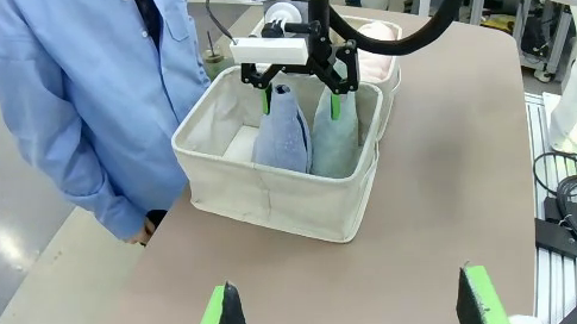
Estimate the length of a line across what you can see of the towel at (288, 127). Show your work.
Physical size ~ 6.8 cm
Edges: (261, 122), (309, 132)
Apparent size = sqrt((309 - 261)**2 + (132 - 122)**2) = 49 px
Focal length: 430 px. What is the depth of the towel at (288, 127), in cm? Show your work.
Depth = focal length * physical size / apparent size = 430 * 6.8 / 49 = 59.7 cm
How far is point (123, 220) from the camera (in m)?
0.868
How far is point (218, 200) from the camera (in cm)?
66.3
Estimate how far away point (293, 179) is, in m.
0.564
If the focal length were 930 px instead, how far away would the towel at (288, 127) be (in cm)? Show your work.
Depth = focal length * physical size / apparent size = 930 * 6.8 / 49 = 129.1 cm
